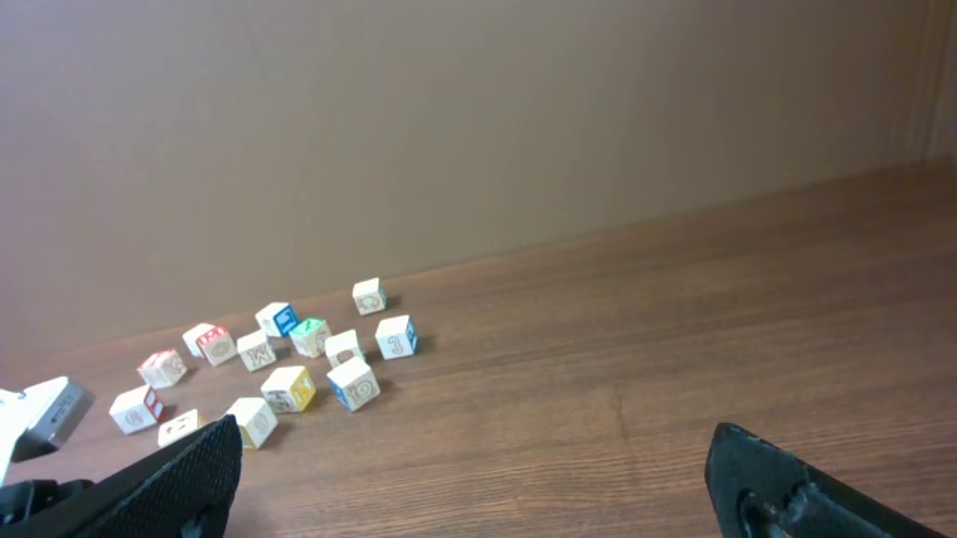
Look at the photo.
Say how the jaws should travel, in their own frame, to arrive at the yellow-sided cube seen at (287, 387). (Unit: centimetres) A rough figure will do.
16 centimetres to the left / 20 centimetres down / 26 centimetres forward

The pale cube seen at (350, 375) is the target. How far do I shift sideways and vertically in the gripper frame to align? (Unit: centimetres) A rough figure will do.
11 centimetres to the left / 18 centimetres down

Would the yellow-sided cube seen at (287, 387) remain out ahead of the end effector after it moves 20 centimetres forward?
yes

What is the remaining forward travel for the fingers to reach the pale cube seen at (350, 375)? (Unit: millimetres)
260 millimetres

